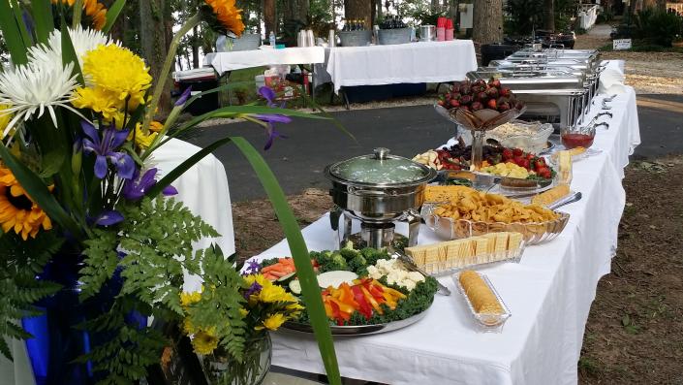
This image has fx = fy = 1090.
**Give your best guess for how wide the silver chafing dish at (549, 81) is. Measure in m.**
0.29 metres

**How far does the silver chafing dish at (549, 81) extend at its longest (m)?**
0.54 metres

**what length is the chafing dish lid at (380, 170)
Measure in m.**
0.29 metres

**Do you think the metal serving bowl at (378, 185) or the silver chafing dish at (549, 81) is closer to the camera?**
the metal serving bowl

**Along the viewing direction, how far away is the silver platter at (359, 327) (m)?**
2.47 metres

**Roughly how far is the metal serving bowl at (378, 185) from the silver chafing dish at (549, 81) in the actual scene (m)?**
1.82 metres

